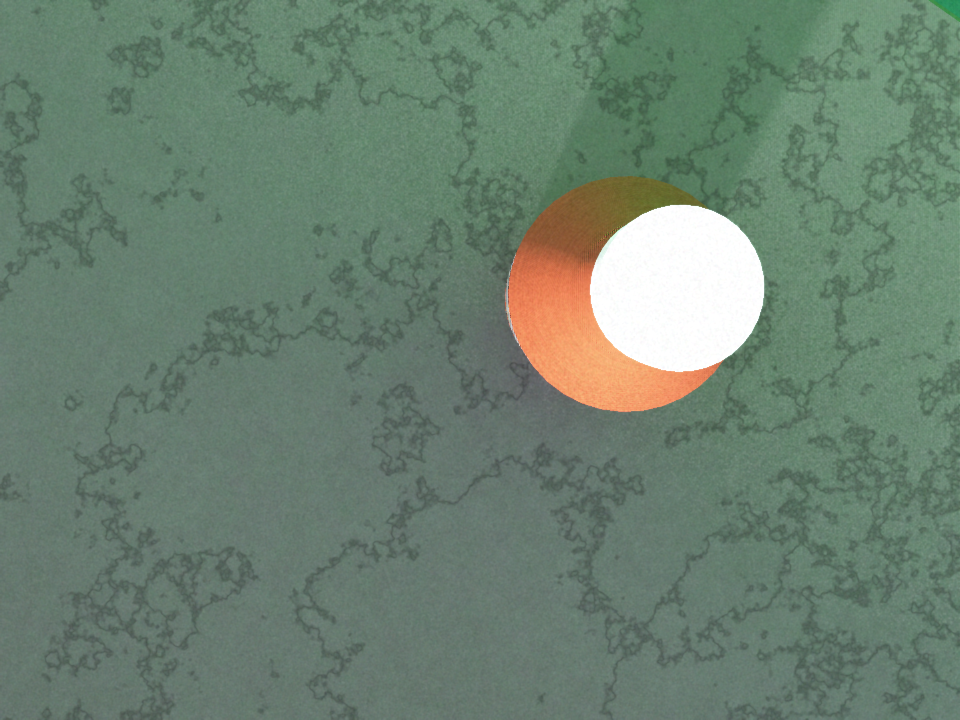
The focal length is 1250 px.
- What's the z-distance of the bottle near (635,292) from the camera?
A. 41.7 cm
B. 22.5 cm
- B.
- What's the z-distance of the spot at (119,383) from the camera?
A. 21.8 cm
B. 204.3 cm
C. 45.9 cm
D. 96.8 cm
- C.
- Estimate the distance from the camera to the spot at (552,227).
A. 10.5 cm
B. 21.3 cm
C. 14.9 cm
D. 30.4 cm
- D.
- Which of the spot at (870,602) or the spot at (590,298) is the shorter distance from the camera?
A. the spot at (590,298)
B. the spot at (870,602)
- A.
